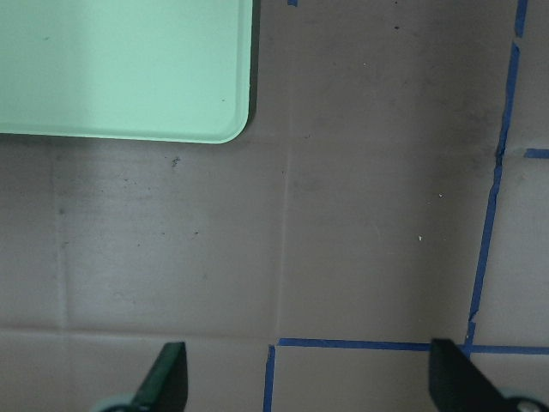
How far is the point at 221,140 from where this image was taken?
41.8 cm

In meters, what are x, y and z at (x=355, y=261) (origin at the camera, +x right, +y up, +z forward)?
(0.091, -0.062, 0.455)

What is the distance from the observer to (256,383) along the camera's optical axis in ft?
1.58

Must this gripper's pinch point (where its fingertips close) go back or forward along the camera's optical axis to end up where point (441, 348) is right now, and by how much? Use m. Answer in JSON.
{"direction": "back", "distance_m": 0.025}

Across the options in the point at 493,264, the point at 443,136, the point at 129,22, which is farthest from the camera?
the point at 493,264

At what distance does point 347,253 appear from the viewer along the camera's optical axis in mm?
453

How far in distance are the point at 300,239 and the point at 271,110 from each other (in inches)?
5.69

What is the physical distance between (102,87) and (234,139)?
14.4cm

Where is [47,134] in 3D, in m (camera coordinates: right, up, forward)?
(-0.237, 0.076, 0.413)

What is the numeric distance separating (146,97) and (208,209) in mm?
133

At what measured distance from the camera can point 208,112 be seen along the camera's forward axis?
1.373ft

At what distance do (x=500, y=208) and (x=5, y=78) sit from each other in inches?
21.50

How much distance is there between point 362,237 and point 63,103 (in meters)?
0.35

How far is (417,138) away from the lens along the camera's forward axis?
430 mm

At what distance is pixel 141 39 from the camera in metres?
0.40

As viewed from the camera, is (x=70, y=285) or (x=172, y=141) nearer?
(x=172, y=141)

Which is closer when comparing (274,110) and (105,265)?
(274,110)

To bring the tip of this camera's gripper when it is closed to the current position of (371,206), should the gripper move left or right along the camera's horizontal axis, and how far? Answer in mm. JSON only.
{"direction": "right", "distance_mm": 95}

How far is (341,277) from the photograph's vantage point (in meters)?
0.46

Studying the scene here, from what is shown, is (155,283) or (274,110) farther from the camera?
(155,283)

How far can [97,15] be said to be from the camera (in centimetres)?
39.5

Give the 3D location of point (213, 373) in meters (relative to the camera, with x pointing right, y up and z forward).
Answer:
(-0.075, -0.200, 0.478)

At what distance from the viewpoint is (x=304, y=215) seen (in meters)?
0.44

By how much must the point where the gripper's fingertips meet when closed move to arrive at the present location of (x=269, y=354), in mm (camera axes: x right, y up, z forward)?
(-19, -118, 315)

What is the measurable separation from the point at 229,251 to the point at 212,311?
75 millimetres

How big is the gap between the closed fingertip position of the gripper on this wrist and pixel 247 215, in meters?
0.29

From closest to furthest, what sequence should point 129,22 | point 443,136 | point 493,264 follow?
point 129,22, point 443,136, point 493,264
